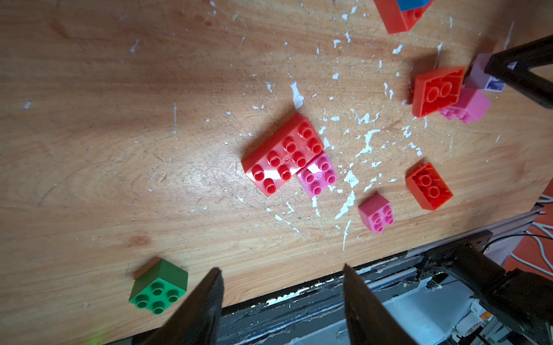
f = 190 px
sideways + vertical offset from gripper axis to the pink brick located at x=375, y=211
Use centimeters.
Go 11.1 cm right and 5.6 cm down.
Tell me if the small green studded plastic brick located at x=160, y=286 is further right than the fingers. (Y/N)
N
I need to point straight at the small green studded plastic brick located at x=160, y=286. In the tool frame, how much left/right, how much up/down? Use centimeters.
Shift 10.0 cm left and 6.9 cm down.
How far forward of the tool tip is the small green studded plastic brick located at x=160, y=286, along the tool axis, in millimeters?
Approx. 40 mm.
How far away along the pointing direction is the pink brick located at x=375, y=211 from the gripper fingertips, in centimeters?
Estimated 11.6 cm.
